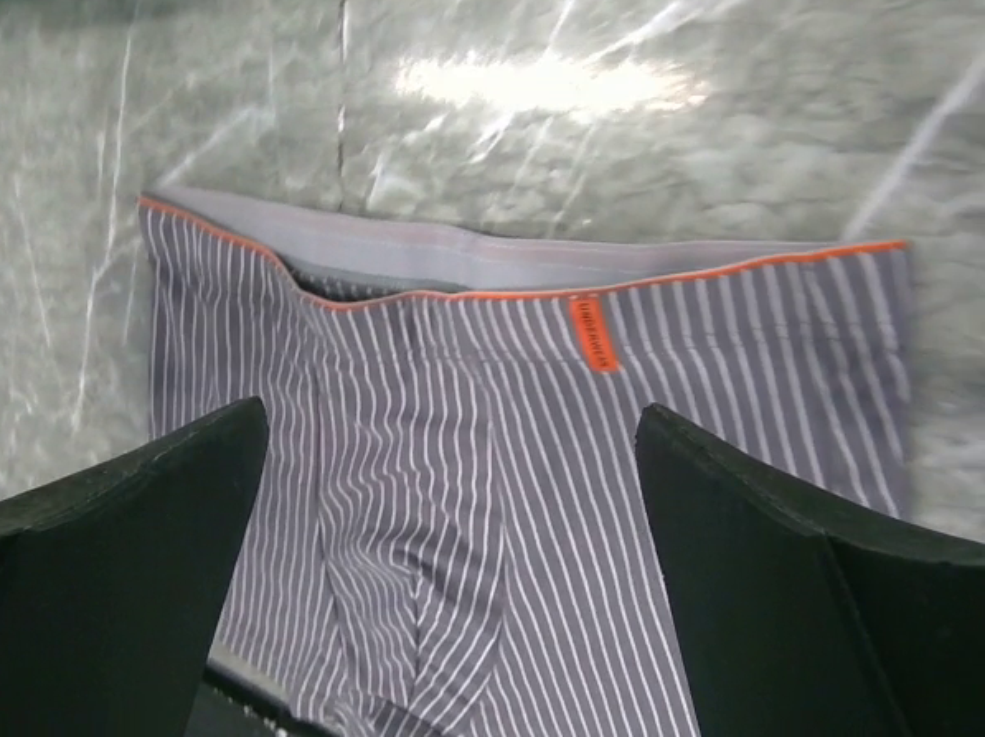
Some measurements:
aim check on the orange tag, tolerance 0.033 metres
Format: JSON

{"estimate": false}

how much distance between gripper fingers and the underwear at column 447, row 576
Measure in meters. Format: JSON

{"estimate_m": 0.153}

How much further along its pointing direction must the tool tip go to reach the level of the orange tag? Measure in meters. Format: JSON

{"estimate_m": 0.060}

